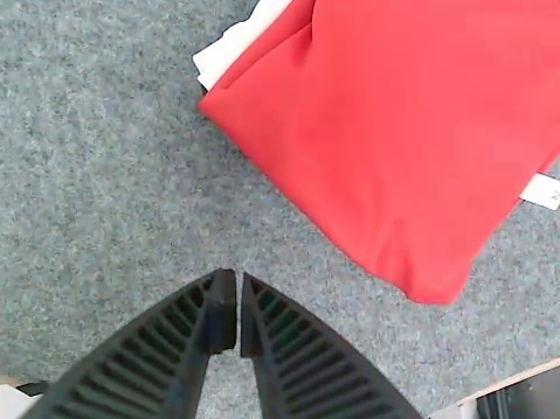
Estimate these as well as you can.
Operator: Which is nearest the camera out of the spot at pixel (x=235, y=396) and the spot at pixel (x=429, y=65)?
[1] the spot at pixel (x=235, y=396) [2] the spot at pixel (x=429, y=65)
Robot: 2
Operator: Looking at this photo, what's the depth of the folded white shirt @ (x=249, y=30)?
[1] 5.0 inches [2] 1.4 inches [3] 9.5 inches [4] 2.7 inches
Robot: 3
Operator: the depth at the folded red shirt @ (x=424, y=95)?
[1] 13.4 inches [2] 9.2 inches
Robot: 2
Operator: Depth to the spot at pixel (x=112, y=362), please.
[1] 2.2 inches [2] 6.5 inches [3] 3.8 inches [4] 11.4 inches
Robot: 3
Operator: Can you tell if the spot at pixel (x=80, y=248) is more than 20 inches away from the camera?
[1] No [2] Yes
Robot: 1
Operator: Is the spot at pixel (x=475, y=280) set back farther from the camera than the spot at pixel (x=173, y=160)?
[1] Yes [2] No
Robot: 1
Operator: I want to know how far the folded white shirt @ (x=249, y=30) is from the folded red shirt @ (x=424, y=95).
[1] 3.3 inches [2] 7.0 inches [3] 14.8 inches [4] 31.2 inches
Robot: 1
